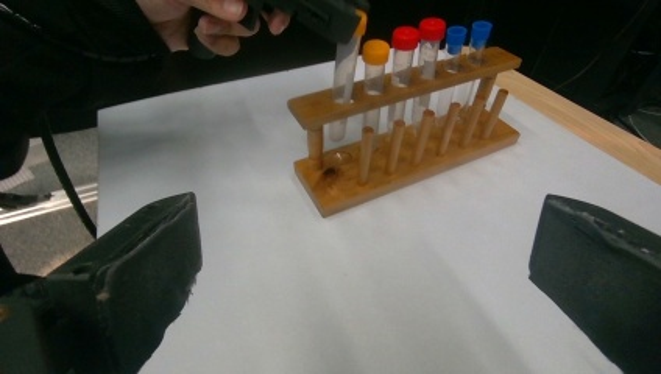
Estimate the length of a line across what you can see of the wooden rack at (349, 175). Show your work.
Physical size ≈ 20.8 cm
Opposite edges: (297, 161), (504, 101)
Size in the image = √((504 − 297)² + (161 − 101)²) = 216 px
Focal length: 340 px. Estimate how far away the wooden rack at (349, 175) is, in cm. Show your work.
Distance = focal length × physical size / size in the image = 340 × 20.8 / 216 = 32.7 cm
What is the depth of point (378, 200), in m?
0.319
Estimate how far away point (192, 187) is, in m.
0.331
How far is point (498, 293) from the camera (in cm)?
25.1
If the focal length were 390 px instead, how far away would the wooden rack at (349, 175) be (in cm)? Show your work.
Distance = focal length × physical size / size in the image = 390 × 20.8 / 216 = 37.6 cm
